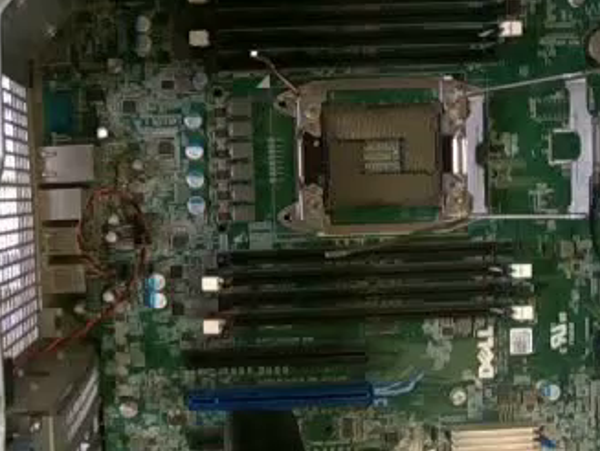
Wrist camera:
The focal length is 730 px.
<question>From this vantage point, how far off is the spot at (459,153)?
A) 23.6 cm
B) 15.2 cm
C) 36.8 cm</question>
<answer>C</answer>
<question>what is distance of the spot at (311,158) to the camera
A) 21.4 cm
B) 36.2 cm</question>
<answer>B</answer>
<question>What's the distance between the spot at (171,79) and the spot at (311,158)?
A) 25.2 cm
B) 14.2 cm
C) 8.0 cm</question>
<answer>C</answer>
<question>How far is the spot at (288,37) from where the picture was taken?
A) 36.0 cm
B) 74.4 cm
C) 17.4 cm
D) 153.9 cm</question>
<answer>A</answer>
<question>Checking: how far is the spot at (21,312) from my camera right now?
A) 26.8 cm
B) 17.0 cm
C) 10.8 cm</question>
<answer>A</answer>
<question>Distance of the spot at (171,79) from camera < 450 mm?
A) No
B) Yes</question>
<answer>B</answer>
